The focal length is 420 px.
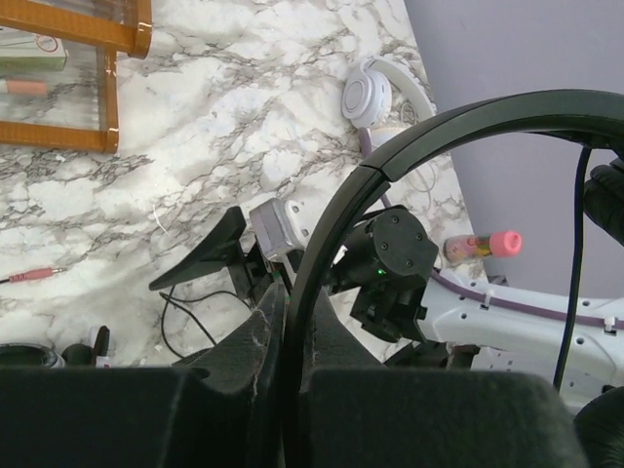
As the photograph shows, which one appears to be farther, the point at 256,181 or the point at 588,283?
the point at 588,283

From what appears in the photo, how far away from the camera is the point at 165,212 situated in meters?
0.489

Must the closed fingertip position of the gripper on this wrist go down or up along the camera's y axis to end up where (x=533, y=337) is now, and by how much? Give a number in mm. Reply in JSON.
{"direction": "down", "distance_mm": 67}

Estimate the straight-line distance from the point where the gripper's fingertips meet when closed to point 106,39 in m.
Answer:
0.282

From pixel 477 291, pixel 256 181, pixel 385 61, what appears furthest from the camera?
pixel 385 61

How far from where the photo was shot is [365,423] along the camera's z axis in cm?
3.0

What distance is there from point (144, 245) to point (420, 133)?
1.415ft

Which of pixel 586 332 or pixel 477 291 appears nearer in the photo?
pixel 586 332

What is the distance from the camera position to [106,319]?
44.0cm

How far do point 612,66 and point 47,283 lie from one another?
79.2 cm

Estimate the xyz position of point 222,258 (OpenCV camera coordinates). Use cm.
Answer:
(-8.4, 2.3, 39.9)

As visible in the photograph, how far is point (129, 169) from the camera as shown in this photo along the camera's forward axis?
18.53 inches

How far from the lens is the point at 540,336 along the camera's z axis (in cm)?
34.7

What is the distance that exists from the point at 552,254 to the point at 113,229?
0.735 meters

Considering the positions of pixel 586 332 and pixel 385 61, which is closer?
pixel 586 332

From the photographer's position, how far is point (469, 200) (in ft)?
2.842

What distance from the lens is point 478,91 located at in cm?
78.0

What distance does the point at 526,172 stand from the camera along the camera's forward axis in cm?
76.2

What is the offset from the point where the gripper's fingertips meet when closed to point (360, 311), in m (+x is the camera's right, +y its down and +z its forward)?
(0.053, 0.057, 0.270)

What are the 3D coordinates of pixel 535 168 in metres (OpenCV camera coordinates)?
(0.402, -0.118, 0.747)

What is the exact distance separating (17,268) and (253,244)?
0.227 metres

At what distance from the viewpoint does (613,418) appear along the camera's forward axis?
0.148 metres

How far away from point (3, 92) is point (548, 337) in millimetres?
530

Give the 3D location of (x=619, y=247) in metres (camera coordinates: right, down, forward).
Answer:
(0.512, 0.022, 0.685)

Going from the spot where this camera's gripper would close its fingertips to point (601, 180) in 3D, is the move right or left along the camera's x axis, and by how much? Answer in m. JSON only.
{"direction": "right", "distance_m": 0.091}

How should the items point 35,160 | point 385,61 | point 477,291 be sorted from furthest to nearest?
1. point 385,61
2. point 35,160
3. point 477,291

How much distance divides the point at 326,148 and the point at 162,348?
360mm
